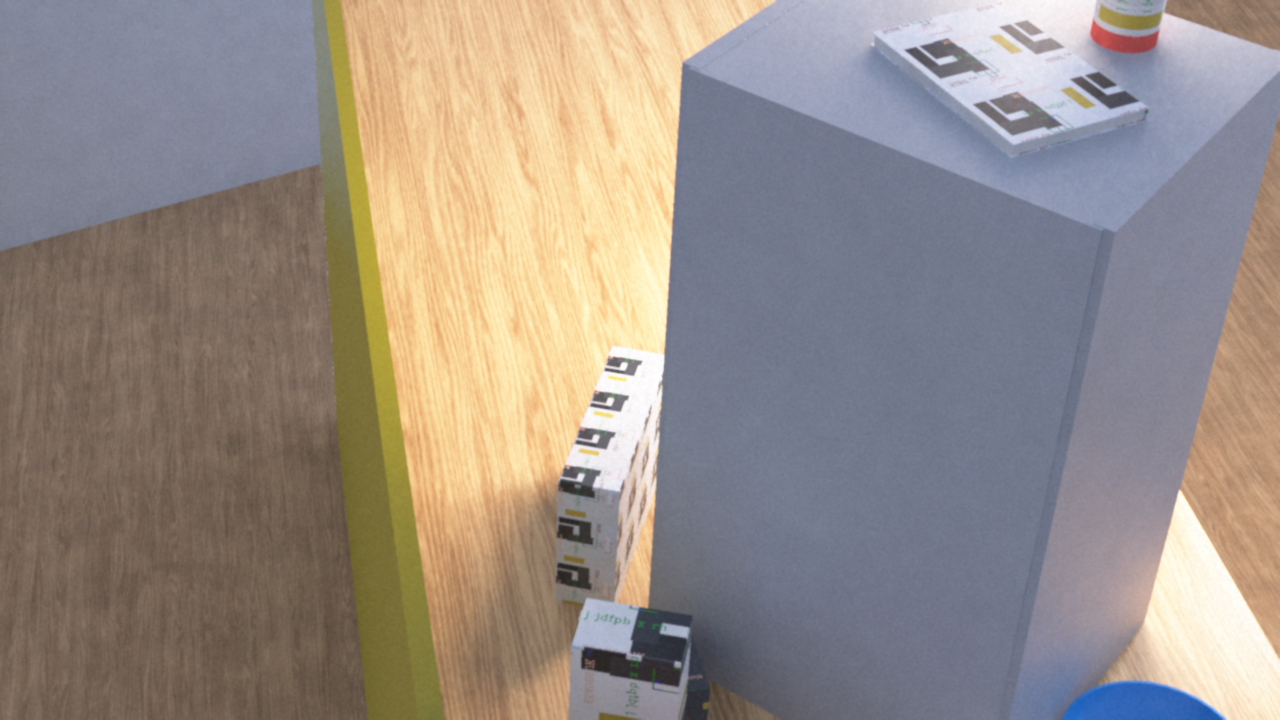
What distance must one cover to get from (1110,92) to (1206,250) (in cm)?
17.5

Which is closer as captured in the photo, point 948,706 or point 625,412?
point 948,706

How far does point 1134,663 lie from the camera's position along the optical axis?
1961 millimetres

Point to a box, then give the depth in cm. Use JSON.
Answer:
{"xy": [609, 479], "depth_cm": 190.6}

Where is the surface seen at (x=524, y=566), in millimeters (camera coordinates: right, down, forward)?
(-113, 201, 2031)

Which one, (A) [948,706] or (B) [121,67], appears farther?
(B) [121,67]

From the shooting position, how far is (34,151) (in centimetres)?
383.5

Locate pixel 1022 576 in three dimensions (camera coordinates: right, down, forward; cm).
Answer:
(29.8, 16.9, 162.2)

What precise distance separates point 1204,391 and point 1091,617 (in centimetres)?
22.3

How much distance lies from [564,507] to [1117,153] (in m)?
0.652

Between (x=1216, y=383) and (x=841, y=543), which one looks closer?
(x=841, y=543)

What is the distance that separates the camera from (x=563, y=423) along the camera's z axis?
2.209 m

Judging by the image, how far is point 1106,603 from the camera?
1.840 metres

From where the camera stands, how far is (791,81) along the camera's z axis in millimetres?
1567

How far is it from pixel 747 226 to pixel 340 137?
824 mm

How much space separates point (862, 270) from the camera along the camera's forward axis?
1.569 meters

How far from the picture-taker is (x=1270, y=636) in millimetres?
3233

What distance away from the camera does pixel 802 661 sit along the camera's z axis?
1.829 m
